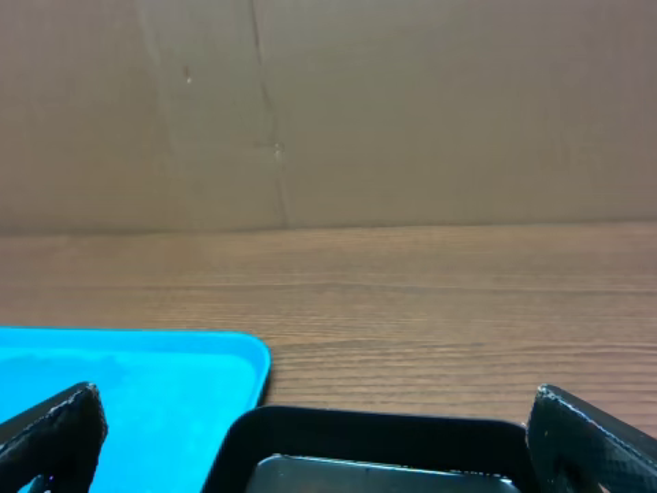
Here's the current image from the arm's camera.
(1) Nearer to camera: point [170, 375], or point [201, 470]?
Solution: Point [201, 470] is closer.
(2) Hey, which is nearer the camera, point [21, 228] or point [207, 162]?
Solution: Point [207, 162], by the look of it.
(3) Which is at a greater distance from the camera, point [8, 252] or point [654, 49]?
Solution: Point [8, 252] is farther.
(4) distance camera point [397, 203]
Solution: 611 mm, roughly.
(5) Determine the distance from point [21, 228] to point [201, 470].
Solution: About 656 mm.
